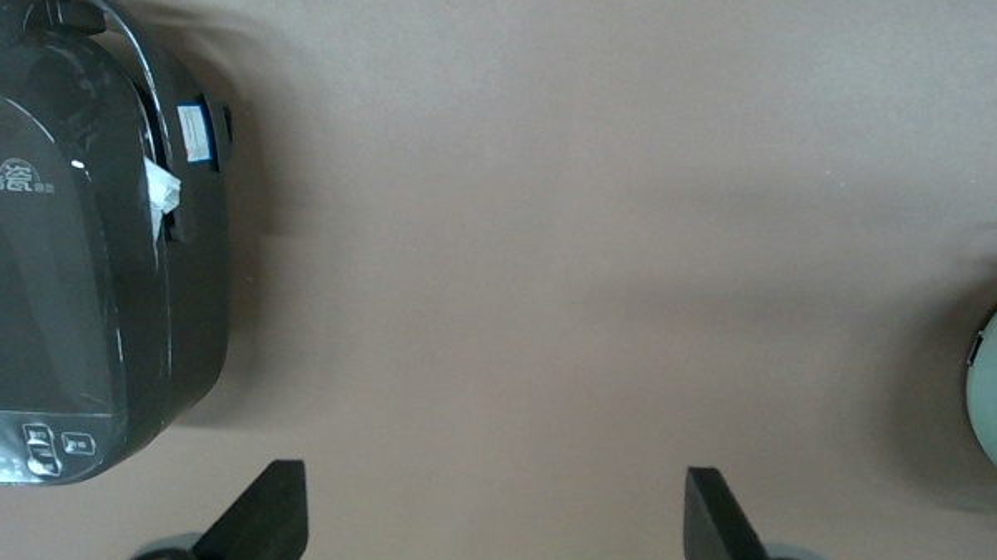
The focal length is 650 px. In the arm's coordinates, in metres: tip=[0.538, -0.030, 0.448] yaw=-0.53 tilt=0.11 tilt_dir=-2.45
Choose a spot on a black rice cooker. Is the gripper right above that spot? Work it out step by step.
Black rice cooker: at (100, 303)
Going straight down, the gripper lands at: (545, 230)
Gap right in the image ≈ -0.310 m
Gap up in the image ≈ -0.021 m
Image right, in the arm's axes = (cos(yaw), sin(yaw)) = (cos(-0.53), sin(-0.53)) = (0.863, -0.506)
Image up, in the arm's axes = (-sin(yaw), cos(yaw)) = (0.506, 0.863)
Move = gap right * image right + gap up * image up = -0.310 * (0.863, -0.506) + (-0.021) * (0.506, 0.863) = (-0.278, 0.139) m
New position = tip + move = (0.538, -0.030) + (-0.278, 0.139) = (0.260, 0.109) m
Distance to move = sqrt((-0.278)^2 + 0.139^2) = 0.311 m
Lined up (within 0.02 m)? 0.311 >= 0.02, so no
